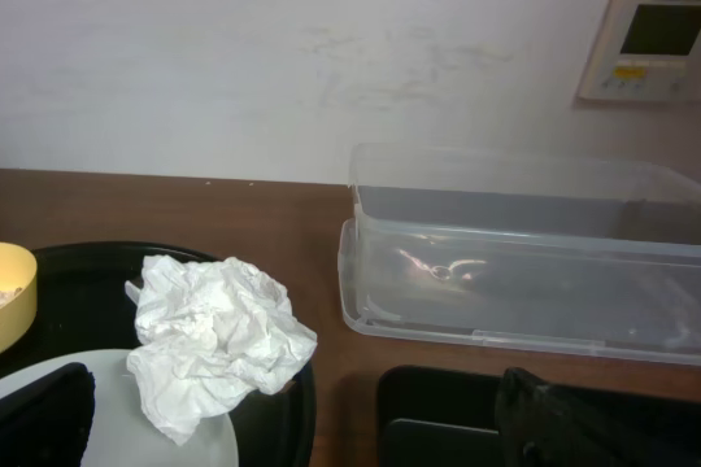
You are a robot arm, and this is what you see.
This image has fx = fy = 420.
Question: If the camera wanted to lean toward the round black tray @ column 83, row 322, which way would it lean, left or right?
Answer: left

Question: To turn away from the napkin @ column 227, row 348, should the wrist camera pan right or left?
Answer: right

